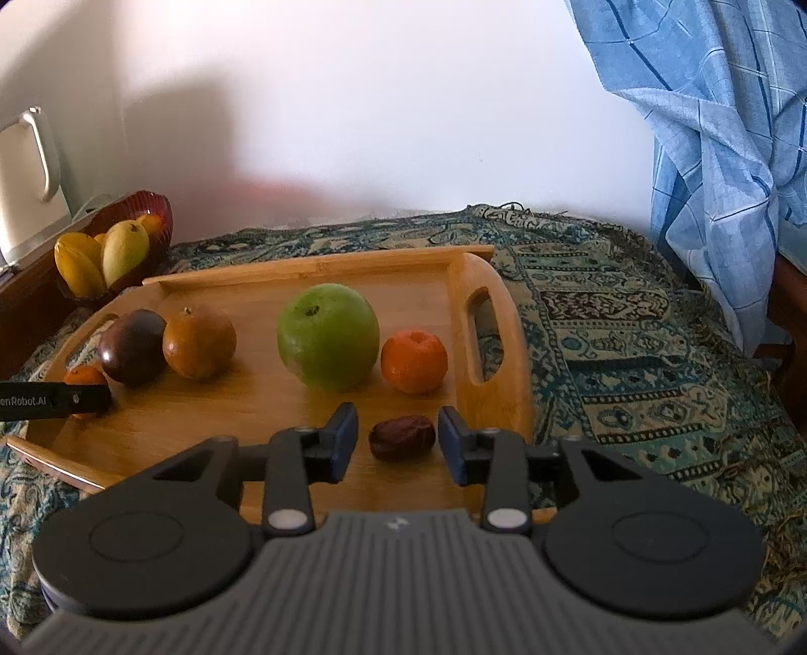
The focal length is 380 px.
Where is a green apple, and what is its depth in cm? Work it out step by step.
Pixel: (329, 326)
Edge pixels: (328, 283), (328, 390)
Size in pixels = 390 - 283 = 107 px
Physical size ≈ 5.8 cm
Depth = focal length · physical size / size in pixels = 380 · 5.8 / 107 = 20.6 cm
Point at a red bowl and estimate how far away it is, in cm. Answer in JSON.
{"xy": [141, 203], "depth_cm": 48.5}
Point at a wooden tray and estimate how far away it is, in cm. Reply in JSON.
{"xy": [433, 289], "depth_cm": 30.5}
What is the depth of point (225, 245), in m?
0.523
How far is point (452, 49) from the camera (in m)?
0.446
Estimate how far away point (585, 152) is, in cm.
50.2
